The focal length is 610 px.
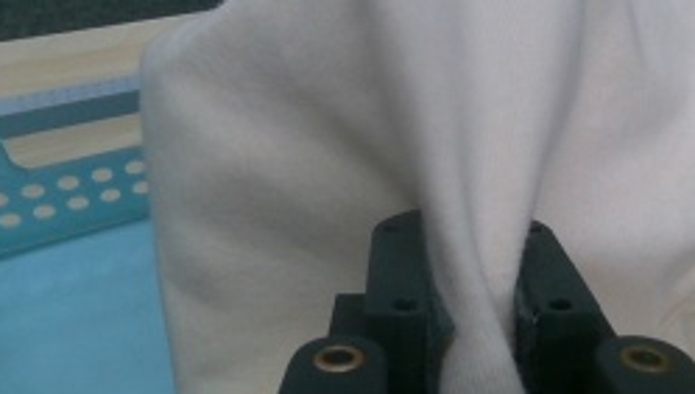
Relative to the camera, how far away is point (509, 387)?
7.7 centimetres

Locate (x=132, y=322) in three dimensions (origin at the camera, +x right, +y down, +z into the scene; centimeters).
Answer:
(-10.1, 6.0, 29.4)

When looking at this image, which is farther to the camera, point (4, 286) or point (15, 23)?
point (15, 23)

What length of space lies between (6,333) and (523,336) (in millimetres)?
275

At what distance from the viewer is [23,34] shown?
1.282 meters

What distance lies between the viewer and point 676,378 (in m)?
0.063

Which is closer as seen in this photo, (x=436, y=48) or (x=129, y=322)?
(x=436, y=48)

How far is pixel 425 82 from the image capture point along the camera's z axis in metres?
0.089

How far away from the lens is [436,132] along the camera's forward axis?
0.291ft

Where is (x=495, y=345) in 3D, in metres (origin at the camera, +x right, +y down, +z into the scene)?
(0.020, 0.020, 0.082)

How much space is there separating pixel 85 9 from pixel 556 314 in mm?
1446

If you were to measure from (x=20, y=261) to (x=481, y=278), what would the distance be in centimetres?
28.4

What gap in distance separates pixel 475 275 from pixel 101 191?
0.842 feet

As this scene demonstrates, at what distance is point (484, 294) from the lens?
0.279 ft

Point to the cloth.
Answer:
[478, 138]

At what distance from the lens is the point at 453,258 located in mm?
86

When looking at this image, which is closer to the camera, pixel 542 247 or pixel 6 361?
pixel 542 247

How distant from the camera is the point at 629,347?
0.228ft
